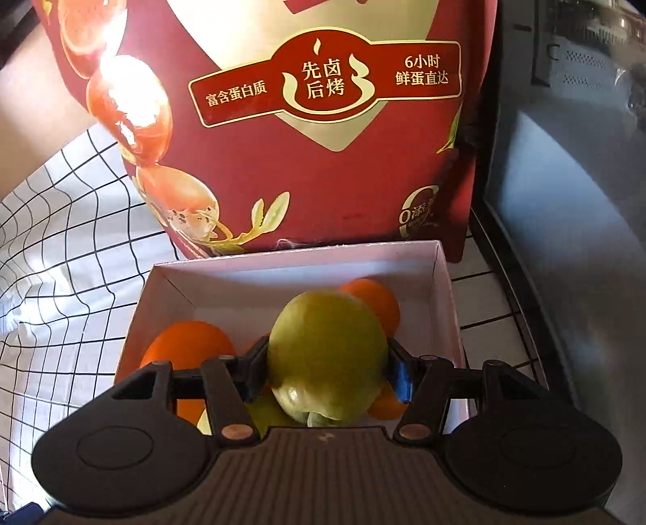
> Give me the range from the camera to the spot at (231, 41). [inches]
The estimated depth of the spot at (231, 41) from the camera is 3.6 in.
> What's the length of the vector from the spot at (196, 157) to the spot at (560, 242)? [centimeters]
The vector from the spot at (196, 157) to the spot at (560, 242) has a length of 20.2 cm.
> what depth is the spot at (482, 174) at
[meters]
Measured from the camera, the spot at (482, 174) is 0.190 m away.
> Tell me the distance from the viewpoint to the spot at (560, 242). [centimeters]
The z-distance from the camera to the spot at (560, 242) is 12.8 cm.
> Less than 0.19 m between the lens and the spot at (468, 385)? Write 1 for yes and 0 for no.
1
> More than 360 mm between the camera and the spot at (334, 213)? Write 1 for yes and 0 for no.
0
